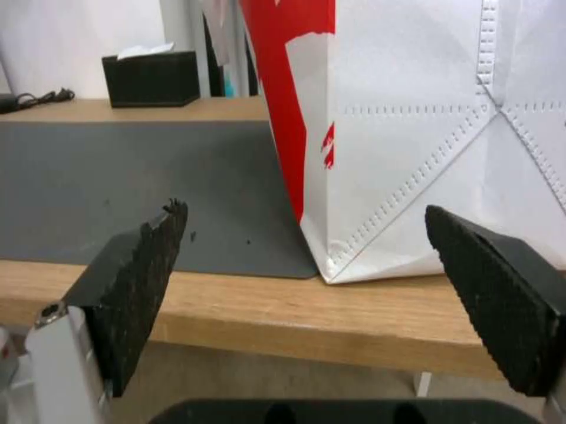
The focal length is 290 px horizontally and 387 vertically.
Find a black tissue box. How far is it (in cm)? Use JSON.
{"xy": [156, 80], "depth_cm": 70.9}
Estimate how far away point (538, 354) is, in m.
0.074
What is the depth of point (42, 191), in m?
0.380
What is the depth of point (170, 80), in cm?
70.7
